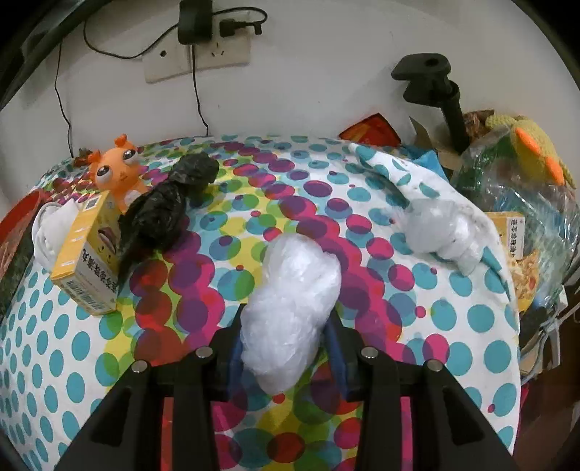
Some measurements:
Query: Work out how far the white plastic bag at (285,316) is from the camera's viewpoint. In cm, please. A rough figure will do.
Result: 9 centimetres
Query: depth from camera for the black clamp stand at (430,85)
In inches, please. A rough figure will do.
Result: 7 inches
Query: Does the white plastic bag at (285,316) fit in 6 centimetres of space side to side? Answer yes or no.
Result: Yes
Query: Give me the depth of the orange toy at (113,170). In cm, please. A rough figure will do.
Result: 15 centimetres
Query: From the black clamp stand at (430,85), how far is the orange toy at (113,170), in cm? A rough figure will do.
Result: 37 centimetres
